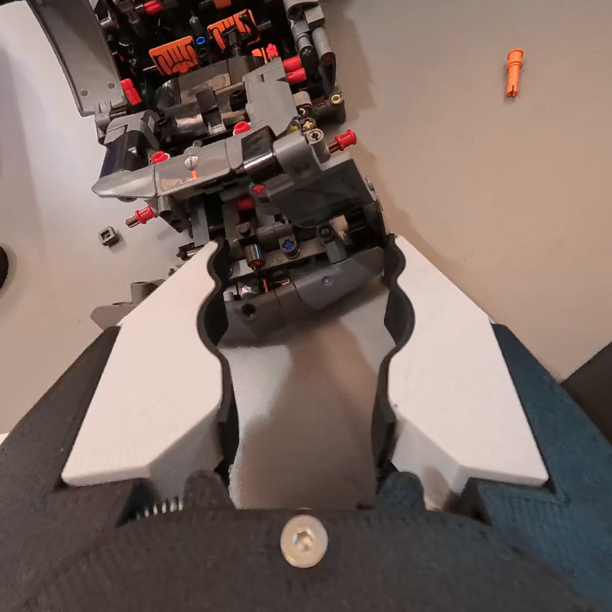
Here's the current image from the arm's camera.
Comparing the point at (352, 263) with the point at (414, 415), the nearer to the camera is the point at (414, 415).
The point at (580, 552) appears at a camera distance of 5 cm.
Of the point at (50, 59) and the point at (389, 343), the one with the larger depth is the point at (50, 59).
